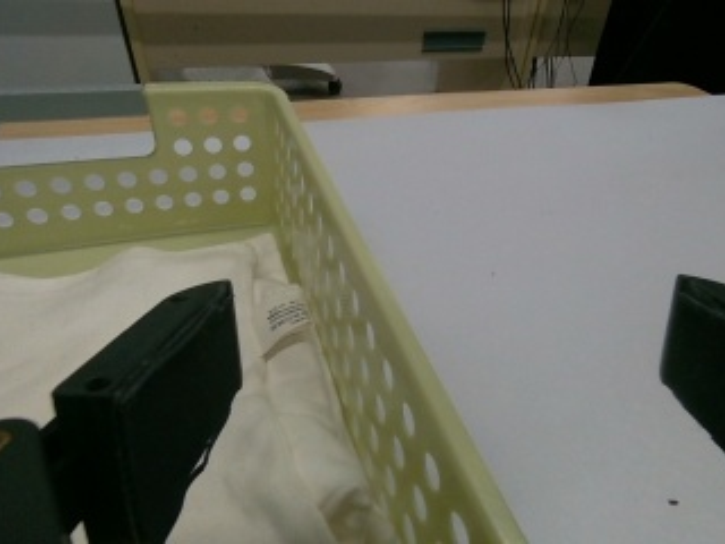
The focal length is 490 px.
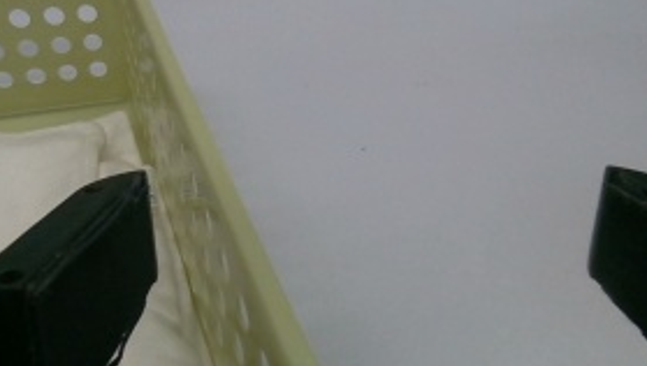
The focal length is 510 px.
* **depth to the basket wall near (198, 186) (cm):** 14.6
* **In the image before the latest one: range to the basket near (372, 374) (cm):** 15.1
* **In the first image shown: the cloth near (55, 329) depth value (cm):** 20.6
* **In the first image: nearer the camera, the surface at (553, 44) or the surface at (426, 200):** surface at (426, 200)
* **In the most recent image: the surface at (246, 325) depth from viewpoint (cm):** 11.9
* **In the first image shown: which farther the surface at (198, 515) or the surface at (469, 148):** surface at (469, 148)
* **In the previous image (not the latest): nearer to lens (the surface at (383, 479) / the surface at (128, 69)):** surface at (383, 479)
